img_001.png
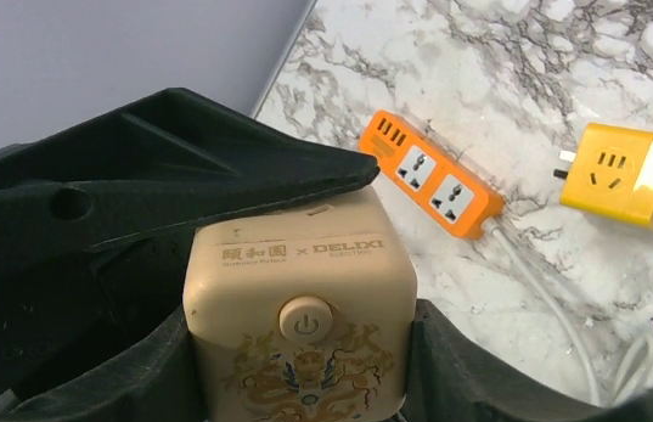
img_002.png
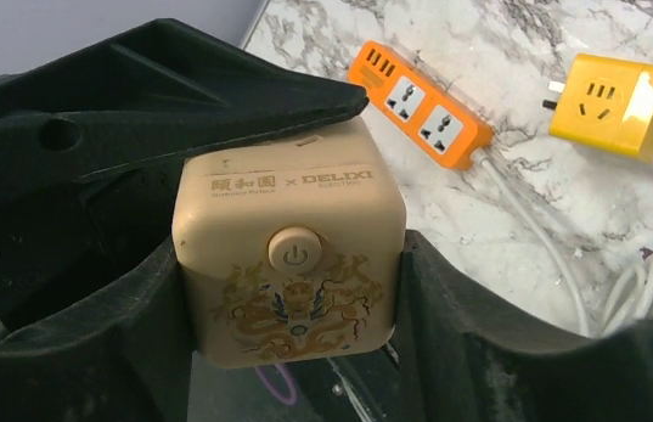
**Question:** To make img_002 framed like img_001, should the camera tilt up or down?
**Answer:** Up

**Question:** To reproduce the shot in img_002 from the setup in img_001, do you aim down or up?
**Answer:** Down

